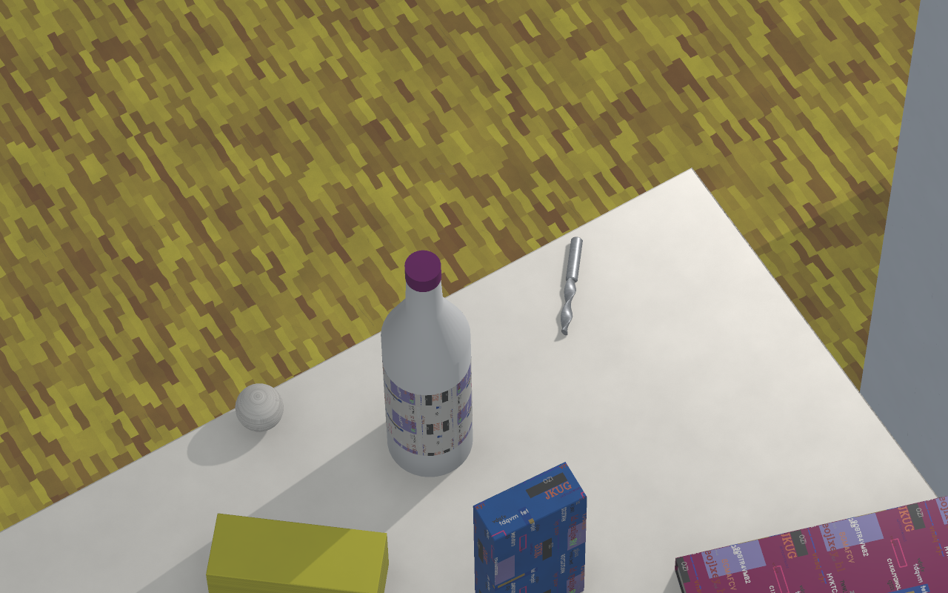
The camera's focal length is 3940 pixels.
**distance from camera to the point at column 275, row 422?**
Roughly 3.47 m

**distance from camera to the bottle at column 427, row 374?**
Roughly 3.31 m

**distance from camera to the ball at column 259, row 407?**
Roughly 3.46 m

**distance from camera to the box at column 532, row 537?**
Roughly 3.27 m

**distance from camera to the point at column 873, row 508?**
Roughly 3.45 m

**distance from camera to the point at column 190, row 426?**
Roughly 4.36 m

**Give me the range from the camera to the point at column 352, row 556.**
Roughly 3.36 m

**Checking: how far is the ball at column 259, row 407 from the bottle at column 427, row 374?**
Roughly 0.22 m

